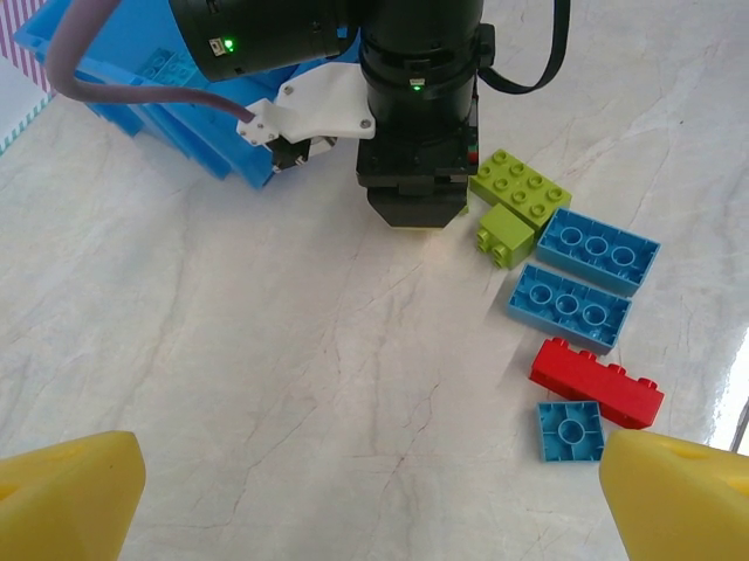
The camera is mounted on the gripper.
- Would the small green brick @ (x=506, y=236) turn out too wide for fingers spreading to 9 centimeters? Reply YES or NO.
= NO
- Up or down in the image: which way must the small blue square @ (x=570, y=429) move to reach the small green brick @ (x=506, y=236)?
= up
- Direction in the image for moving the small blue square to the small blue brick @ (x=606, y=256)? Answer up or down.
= up
